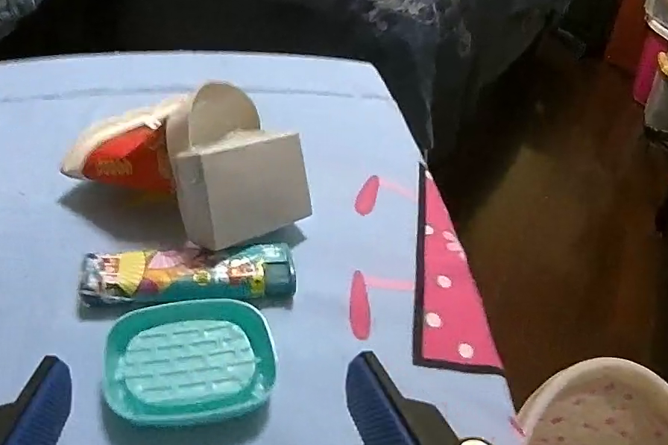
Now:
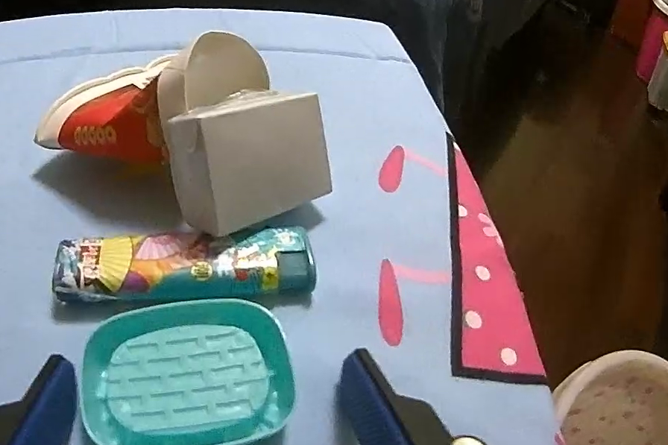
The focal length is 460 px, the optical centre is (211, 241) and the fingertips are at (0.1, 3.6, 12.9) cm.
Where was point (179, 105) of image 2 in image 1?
[184, 143]
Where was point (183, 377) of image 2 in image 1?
[186, 360]
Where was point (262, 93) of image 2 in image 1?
[253, 133]
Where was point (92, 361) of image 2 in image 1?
[112, 350]
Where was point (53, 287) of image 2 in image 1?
[79, 291]
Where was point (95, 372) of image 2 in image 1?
[114, 358]
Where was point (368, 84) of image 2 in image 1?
[351, 121]
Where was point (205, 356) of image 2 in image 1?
[204, 344]
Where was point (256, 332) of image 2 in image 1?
[245, 326]
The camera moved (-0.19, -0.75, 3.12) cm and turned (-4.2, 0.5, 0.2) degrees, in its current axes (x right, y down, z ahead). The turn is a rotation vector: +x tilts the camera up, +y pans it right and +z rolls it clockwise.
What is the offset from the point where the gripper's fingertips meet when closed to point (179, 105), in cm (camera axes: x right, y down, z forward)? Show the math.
Same point in image 1: (184, 143)
Lens distortion: small
With the camera's turn undone = (184, 143) rotated by (4.2, -0.5, -0.2) degrees = (179, 107)
Shift in y = 107 - 105 = 2 px, too small to triangulate
Estimated depth ~ 13.8 cm
Right of the camera = (x - centre x) * depth / focal length = (179 - 211) * 13.8 / 460 = -1.0 cm
Down from the camera = (y - centre y) * depth / focal length = (105 - 241) * 13.8 / 460 = -4.1 cm
Offset = (right, down, depth) - fingertips = (-1.0, -4.1, 13.8) - (0.1, 3.6, 12.9) = (-1.1, -7.7, 0.9) cm
Between the fingers? no
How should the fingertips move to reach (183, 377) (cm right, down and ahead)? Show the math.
Same point in image 1: (186, 360)
Lens distortion: small
With the camera's turn undone = (186, 360) rotated by (4.2, -0.5, -0.2) degrees = (183, 325)
Shift in y = 325 - 377 = -52 px
Pixels from centre = 325 - 241 = 84 px
Depth = (focal length * move down - pixels from centre * move ahead) / shift = (460 * (-0.75) - 84 * 3.12) / (-52) = (-345 - 262.08) / (-52) = -607.08 / (-52) = 11.7 cm
Right of the camera = (x - centre x) * depth / focal length = (183 - 211) * 11.7 / 460 = -0.7 cm
Down from the camera = (y - centre y) * depth / focal length = (377 - 241) * 11.7 / 460 = 3.5 cm
Offset = (right, down, depth) - fingertips = (-0.7, 3.5, 11.7) - (0.1, 3.6, 12.9) = (-0.8, -0.1, -1.2) cm
Between the fingers? yes
